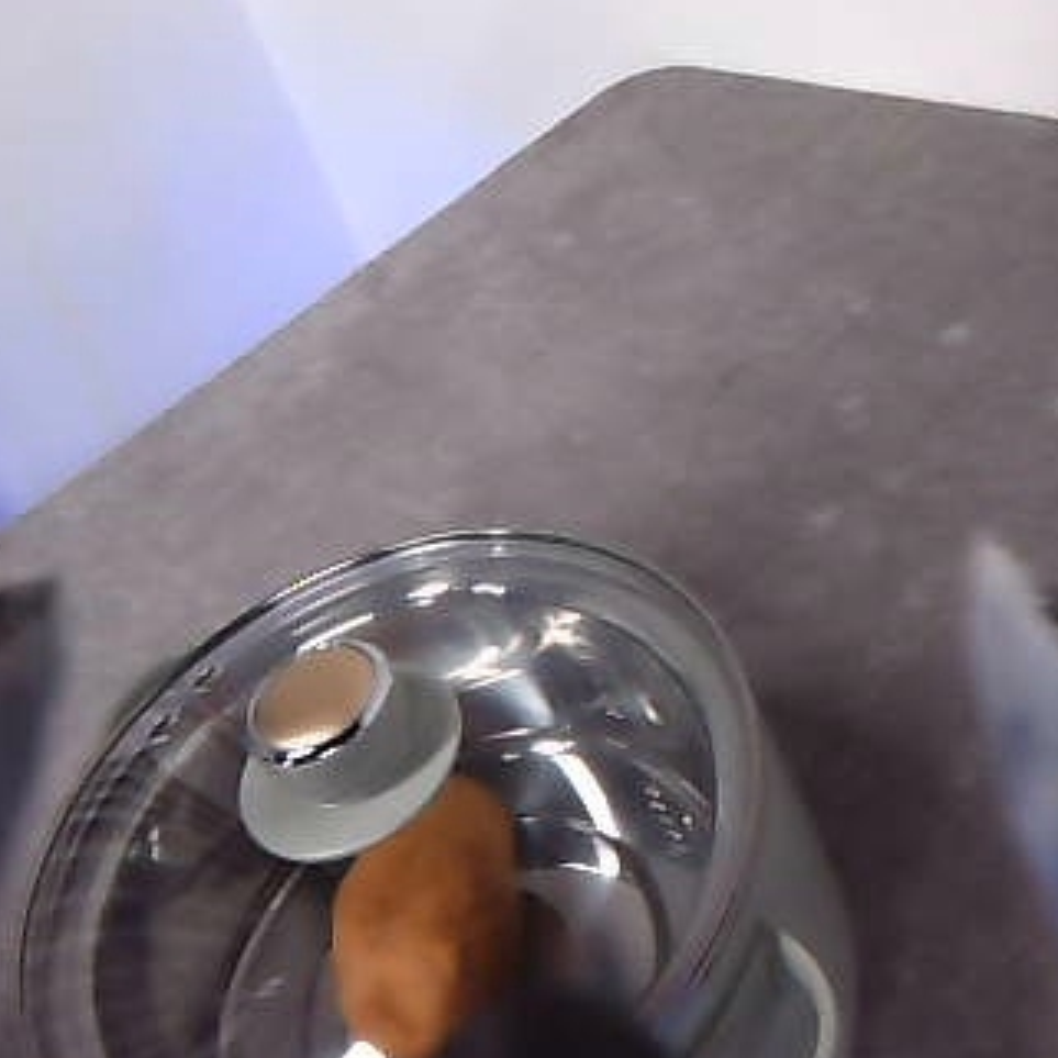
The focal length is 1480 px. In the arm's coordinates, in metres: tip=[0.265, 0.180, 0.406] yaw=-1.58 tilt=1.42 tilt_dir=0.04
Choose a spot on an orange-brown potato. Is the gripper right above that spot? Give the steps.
Orange-brown potato: pixel (430, 921)
Going straight down, the gripper lands: below the picture
Offset right in the picture ≈ -0.105 m
Offset up in the picture ≈ 0.202 m
Picture right, in the arm's axes = (cos(yaw), sin(yaw)) = (cos(-1.58), sin(-1.58)) = (-0.009, -1.000)
Picture up, in the arm's axes = (-sin(yaw), cos(yaw)) = (1.000, -0.009)
Move = offset right × picture right + offset up × picture up = -0.105 × (-0.009, -1.000) + 0.202 × (1.000, -0.009) = (0.203, 0.103) m
New position = tip + move = (0.265, 0.180) + (0.203, 0.103) = (0.468, 0.283) m
Length of the move = √(0.203² + 0.103²) = 0.228 m
Lined up (within 0.02 m)? 0.228 ≥ 0.02, so no
